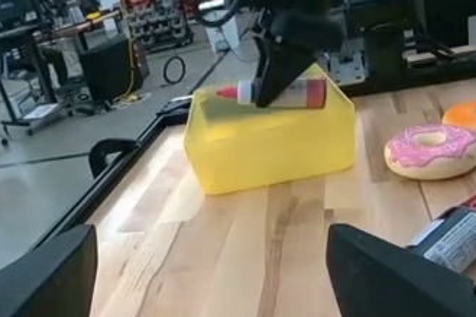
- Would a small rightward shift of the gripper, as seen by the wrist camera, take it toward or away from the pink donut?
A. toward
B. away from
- A
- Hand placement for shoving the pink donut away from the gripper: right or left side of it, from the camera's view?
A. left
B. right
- A
